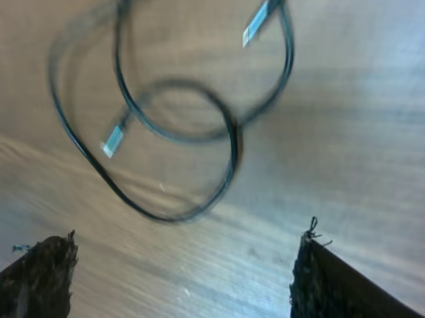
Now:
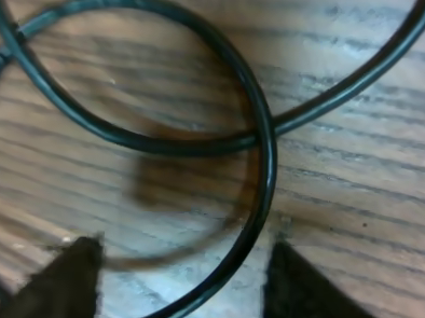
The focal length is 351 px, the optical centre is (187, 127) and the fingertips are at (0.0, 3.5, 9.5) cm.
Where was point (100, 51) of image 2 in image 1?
[167, 109]
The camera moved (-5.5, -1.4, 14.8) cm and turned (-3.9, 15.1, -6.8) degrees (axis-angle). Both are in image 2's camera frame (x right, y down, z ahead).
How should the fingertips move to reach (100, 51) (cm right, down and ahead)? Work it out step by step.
Match in image 1: (167, 109)
Lens distortion: small, but there's too little parallax to triangulate reliably
Depth ≈ 11.2 cm
Right of the camera = (x - centre x) · depth / focal length = (100 - 187) · 11.2 / 351 = -2.8 cm
Down from the camera = (y - centre y) · depth / focal length = (51 - 127) · 11.2 / 351 = -2.4 cm
Offset = (right, down, depth) - fingertips = (-2.8, -2.4, 11.2) - (0.0, 3.5, 9.5) = (-2.8, -5.9, 1.7) cm
Between the fingers? no
